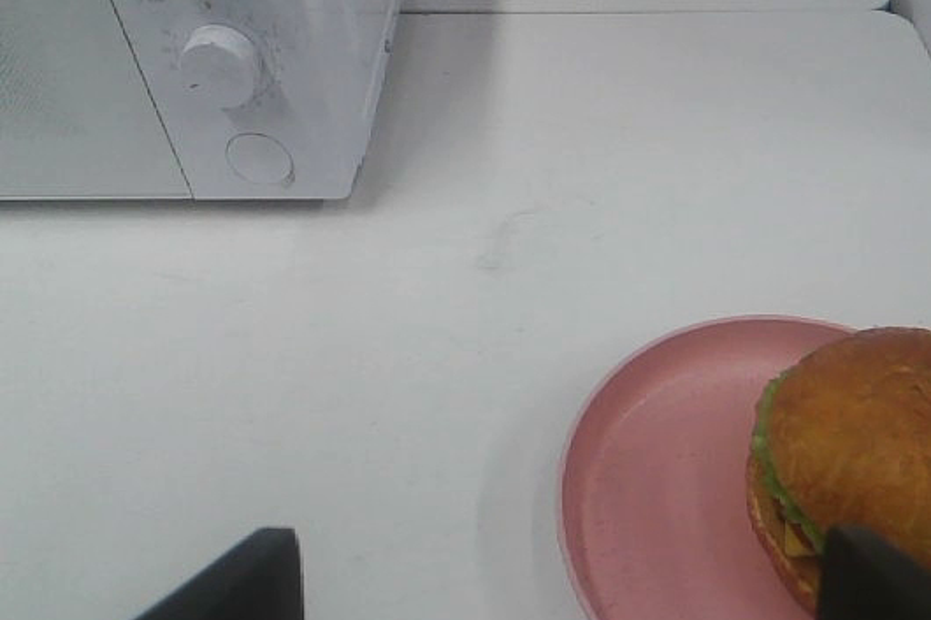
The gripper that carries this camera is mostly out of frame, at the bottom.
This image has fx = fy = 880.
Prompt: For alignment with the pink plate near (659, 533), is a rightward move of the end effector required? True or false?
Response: True.

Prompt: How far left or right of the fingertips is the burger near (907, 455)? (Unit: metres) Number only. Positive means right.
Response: 0.119

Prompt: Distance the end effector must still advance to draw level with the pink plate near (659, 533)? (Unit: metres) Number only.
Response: 0.226

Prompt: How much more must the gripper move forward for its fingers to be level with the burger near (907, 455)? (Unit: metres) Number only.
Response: 0.162

